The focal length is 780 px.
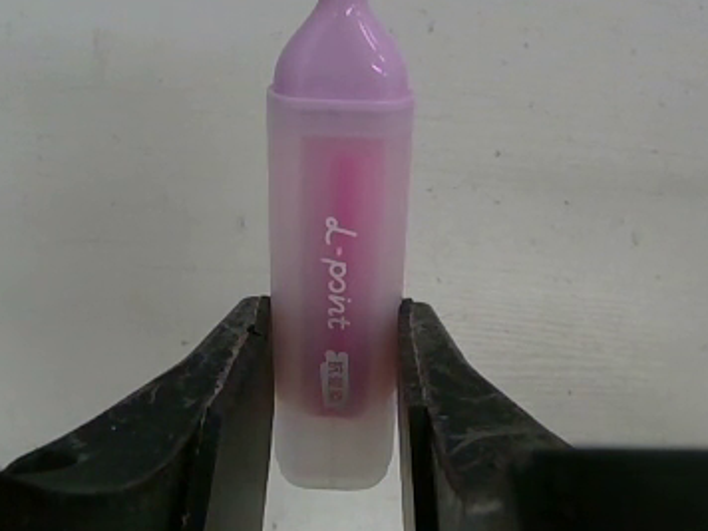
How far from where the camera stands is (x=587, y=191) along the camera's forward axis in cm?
33.4

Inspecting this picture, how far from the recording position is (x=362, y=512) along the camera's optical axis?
300mm

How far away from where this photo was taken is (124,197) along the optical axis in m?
0.312

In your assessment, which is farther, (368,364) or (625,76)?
(625,76)

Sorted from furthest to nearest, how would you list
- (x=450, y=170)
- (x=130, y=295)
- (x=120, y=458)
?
(x=450, y=170) > (x=130, y=295) > (x=120, y=458)

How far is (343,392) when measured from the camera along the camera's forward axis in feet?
0.459

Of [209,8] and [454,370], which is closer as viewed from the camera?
[454,370]

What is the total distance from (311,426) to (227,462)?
4.8 centimetres

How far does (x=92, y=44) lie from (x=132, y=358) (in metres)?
0.131

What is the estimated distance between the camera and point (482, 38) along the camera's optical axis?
342mm

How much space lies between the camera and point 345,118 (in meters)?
0.121

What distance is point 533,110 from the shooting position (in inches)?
13.30

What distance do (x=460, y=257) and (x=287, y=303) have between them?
194 millimetres

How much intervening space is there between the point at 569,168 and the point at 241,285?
0.148 meters

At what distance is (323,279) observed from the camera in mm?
132

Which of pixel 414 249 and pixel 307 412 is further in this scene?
pixel 414 249

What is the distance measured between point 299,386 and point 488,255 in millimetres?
196

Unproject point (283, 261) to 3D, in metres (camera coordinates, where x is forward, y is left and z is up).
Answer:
(0.134, 0.012, 0.001)

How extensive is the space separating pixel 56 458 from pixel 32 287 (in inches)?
9.59

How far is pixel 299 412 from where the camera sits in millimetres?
142

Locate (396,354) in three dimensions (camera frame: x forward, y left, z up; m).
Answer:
(0.147, -0.008, -0.017)

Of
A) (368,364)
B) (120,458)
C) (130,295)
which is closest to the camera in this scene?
(120,458)

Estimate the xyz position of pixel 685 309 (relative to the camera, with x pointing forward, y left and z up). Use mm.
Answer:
(329, -141, -18)
